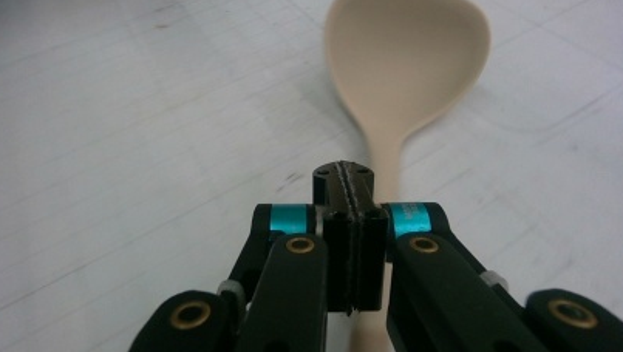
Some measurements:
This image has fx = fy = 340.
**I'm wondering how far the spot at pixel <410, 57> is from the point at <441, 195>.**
about 79 mm

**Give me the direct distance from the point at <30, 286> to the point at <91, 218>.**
about 39 mm

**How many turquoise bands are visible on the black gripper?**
Two

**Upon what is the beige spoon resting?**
A whitish, scuffed flat surface

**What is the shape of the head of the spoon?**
Rounded oval

